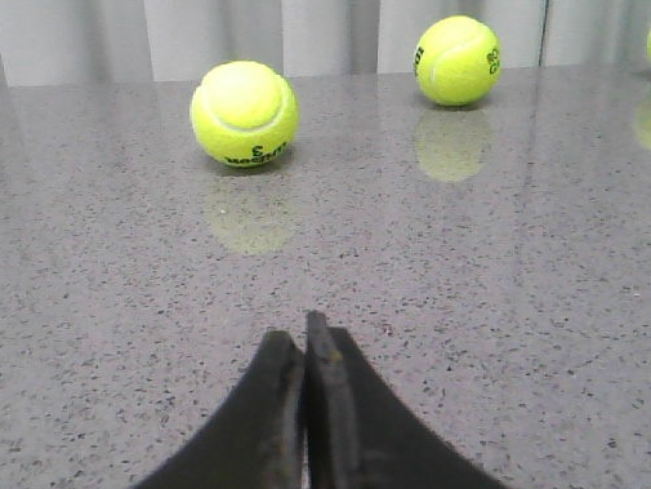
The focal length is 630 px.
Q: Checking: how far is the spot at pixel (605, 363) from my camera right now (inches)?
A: 9.0 inches.
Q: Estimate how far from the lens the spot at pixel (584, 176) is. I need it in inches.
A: 14.9 inches.
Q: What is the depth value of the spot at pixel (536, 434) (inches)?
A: 7.9 inches.
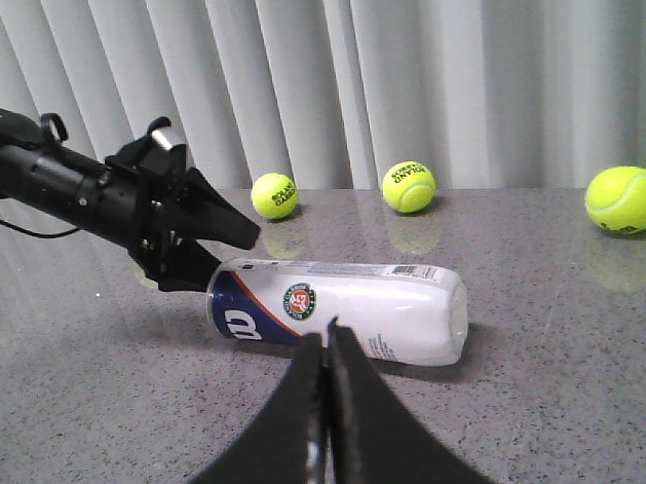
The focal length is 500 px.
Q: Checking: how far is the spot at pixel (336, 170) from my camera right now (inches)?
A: 32.2 inches.
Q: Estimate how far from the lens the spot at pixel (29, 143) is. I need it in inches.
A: 14.8 inches.
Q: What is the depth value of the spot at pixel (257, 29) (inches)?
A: 30.3 inches.
